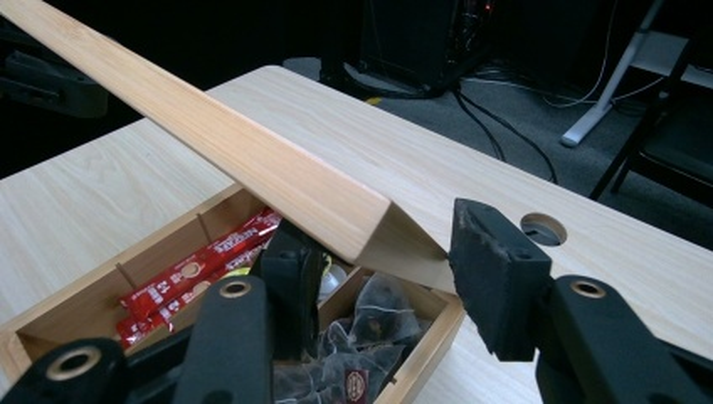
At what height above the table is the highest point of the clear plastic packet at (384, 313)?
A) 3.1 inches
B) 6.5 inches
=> A) 3.1 inches
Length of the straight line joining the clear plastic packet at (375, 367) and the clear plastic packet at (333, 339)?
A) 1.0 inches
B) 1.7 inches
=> B) 1.7 inches
